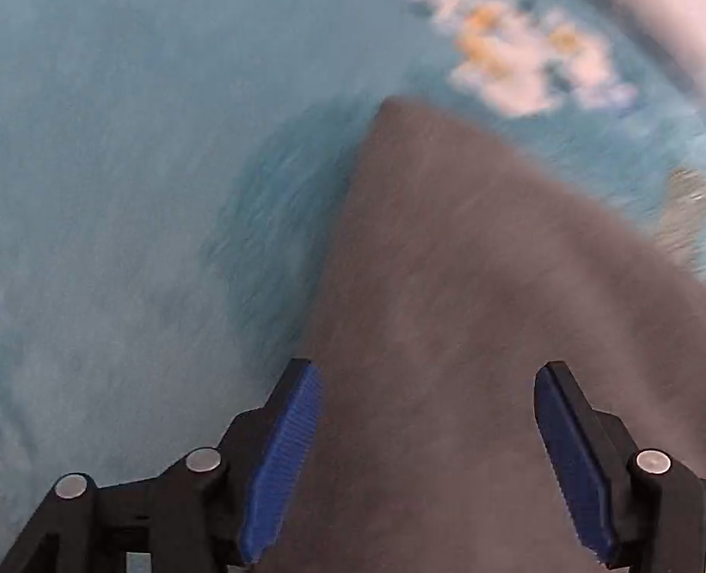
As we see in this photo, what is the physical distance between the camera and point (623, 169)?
0.897 feet

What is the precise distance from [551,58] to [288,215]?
222 mm

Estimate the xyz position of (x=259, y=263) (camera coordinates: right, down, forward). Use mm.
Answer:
(-41, -9, 207)

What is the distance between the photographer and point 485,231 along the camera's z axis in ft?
0.639

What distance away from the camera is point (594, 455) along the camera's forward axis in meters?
0.077

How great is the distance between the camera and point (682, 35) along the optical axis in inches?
12.27

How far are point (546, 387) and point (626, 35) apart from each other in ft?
1.226

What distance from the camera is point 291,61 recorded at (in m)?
0.231

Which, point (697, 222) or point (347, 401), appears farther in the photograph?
point (697, 222)

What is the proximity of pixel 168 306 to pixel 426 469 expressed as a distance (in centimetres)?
12.3

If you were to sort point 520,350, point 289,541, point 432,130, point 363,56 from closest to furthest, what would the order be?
point 289,541 → point 520,350 → point 432,130 → point 363,56

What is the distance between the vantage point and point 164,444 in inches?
7.06

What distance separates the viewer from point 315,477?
0.163 m

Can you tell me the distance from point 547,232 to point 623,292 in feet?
0.164

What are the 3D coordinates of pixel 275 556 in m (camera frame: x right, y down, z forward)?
(-0.032, 0.100, 0.155)

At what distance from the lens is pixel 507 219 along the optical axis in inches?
7.79

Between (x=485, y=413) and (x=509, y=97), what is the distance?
0.641 feet

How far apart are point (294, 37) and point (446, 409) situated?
205mm

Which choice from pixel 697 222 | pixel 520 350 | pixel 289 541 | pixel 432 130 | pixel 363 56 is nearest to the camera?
pixel 289 541

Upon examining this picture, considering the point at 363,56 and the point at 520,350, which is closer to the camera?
the point at 520,350

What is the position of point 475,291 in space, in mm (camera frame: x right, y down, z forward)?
(49, 2, 187)

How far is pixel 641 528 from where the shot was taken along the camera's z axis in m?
0.062

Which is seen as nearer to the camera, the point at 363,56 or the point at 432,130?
the point at 432,130
